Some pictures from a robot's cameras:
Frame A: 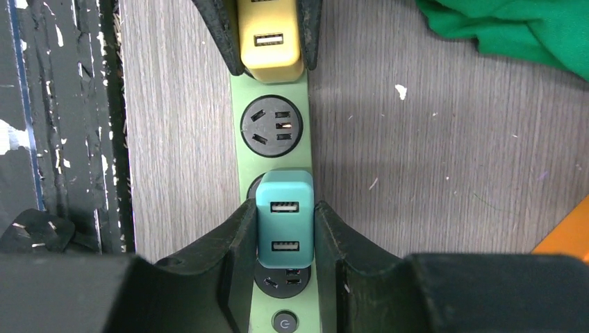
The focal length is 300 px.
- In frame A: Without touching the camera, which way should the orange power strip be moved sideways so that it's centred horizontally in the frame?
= left
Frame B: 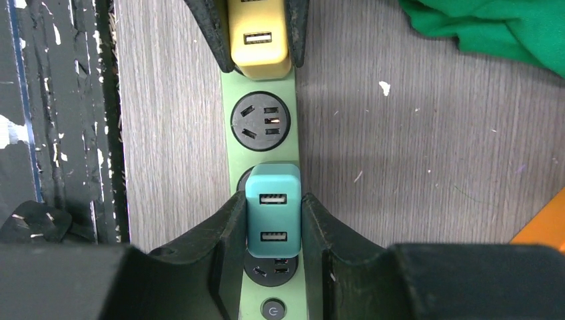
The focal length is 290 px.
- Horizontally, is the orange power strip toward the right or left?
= right
